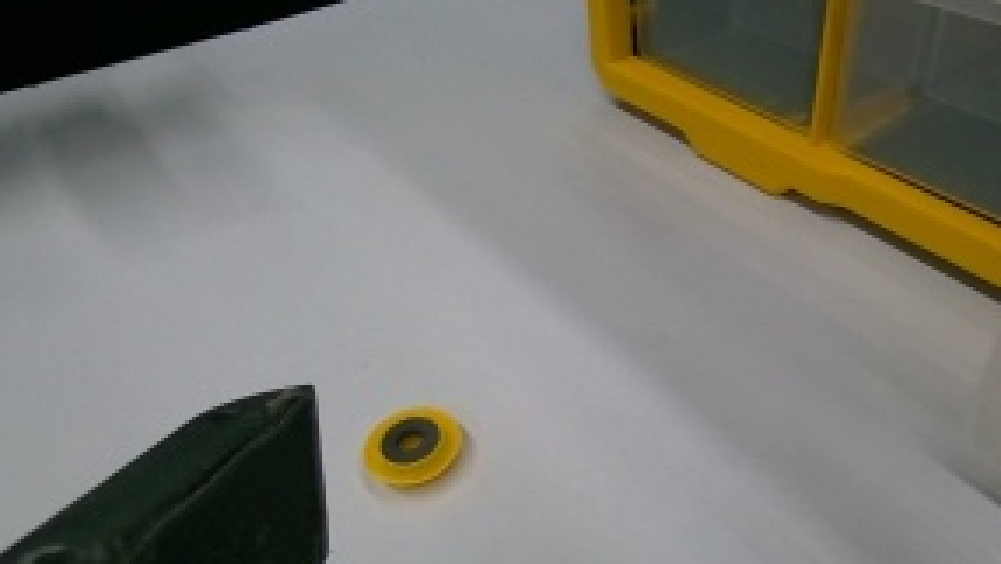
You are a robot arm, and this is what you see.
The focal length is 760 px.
Give me the range from the camera to the small yellow wheel. Answer: Approximately 23.6 cm.
How wide is the small yellow wheel from the gripper's point of view? Answer: Approximately 3.0 cm.
